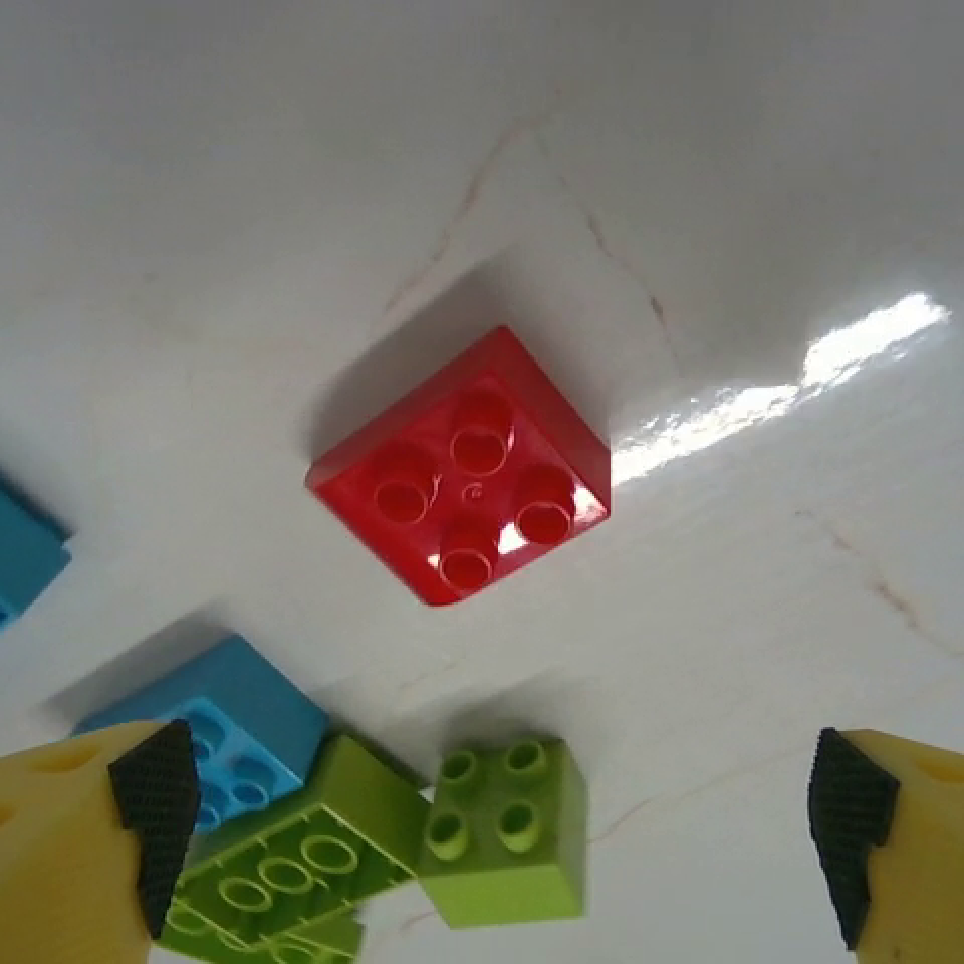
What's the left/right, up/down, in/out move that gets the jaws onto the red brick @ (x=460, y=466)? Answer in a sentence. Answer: The displacement from the fingertips to the red brick @ (x=460, y=466) in the end-effector frame is 0.7 cm left, 2.0 cm up and 3.9 cm forward.
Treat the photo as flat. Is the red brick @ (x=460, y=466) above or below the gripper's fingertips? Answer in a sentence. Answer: The red brick @ (x=460, y=466) appears above the gripper's fingertips in the photo.
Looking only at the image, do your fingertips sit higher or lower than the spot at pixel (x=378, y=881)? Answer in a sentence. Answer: The fingertips are higher in the image.
